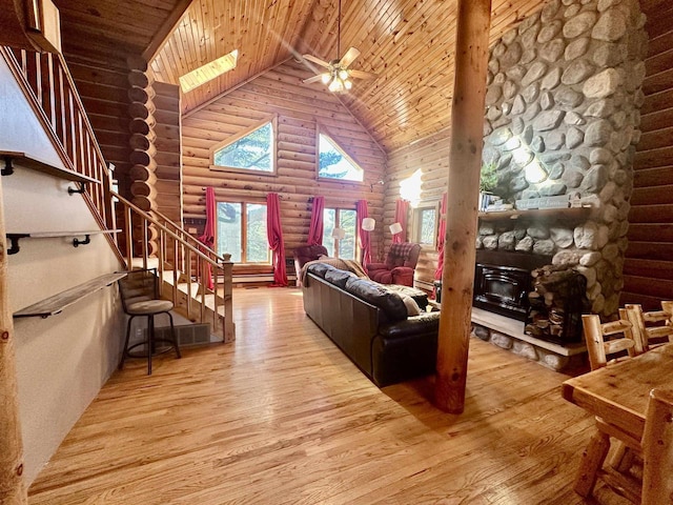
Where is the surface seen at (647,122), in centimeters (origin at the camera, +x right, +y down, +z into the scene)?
(332, -139, 301)

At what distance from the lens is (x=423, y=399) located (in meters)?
2.30

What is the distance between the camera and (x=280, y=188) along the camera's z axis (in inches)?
270

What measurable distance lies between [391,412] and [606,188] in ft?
10.1

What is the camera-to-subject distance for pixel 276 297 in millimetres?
5590

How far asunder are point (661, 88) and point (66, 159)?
5474 mm

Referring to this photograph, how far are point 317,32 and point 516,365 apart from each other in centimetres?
629

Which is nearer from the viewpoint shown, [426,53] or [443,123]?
[426,53]

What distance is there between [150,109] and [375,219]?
563 cm

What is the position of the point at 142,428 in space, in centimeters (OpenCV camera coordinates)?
(-130, 118, 188)

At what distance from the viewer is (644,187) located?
3.04 meters

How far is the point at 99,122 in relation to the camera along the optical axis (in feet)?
11.4

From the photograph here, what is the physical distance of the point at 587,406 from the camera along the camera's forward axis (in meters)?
1.11

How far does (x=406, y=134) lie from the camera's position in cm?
696

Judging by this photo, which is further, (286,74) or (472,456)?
(286,74)

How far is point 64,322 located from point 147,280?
126 centimetres

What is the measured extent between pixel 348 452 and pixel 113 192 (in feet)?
10.3

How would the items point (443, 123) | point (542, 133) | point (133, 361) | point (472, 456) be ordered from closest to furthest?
1. point (472, 456)
2. point (133, 361)
3. point (542, 133)
4. point (443, 123)

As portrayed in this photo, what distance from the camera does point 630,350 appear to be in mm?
1563

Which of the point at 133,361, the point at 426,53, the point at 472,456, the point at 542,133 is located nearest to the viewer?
the point at 472,456

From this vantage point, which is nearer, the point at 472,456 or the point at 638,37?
the point at 472,456

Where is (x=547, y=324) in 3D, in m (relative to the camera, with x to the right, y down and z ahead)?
(2.18, 0.75, 2.92)

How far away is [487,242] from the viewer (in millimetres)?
3910
